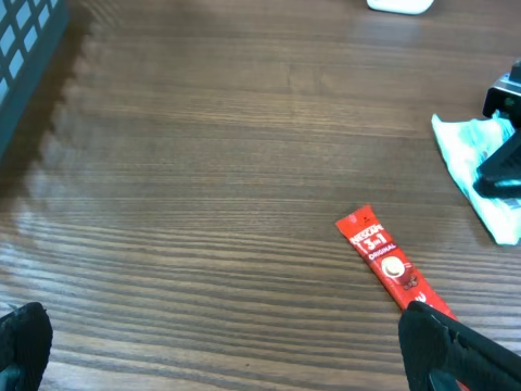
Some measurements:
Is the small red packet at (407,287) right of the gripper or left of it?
Right
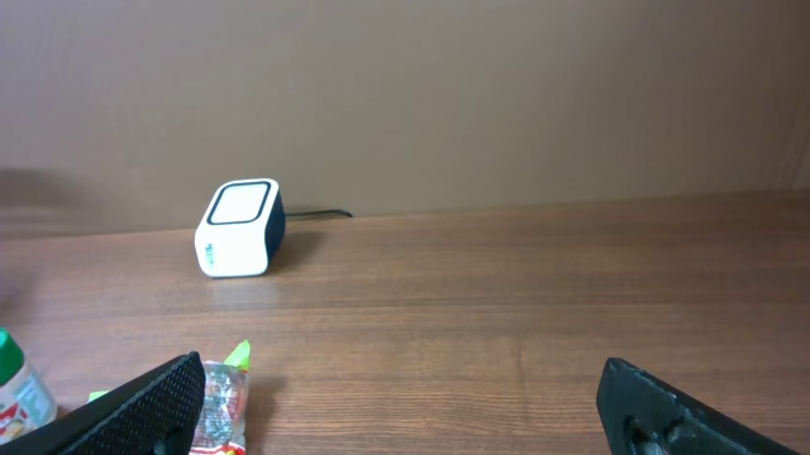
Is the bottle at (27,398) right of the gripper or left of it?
Left
